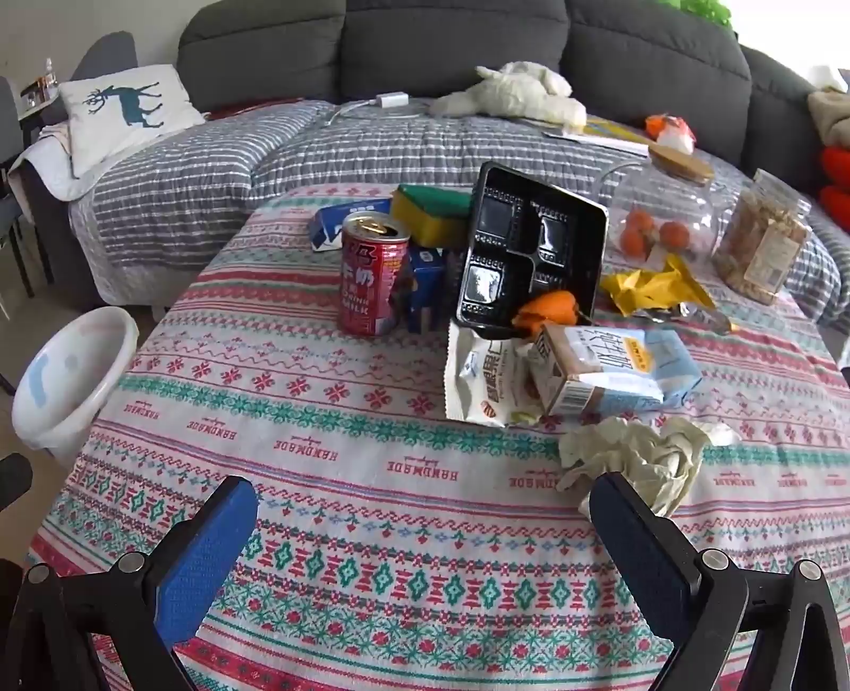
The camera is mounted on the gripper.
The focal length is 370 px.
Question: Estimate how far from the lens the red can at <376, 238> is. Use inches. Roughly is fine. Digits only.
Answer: 9

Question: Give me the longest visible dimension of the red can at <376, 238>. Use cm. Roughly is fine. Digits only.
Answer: 9

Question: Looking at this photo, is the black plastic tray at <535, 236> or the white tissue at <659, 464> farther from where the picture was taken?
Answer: black plastic tray

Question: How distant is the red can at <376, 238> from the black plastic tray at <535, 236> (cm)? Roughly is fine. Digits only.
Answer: 12

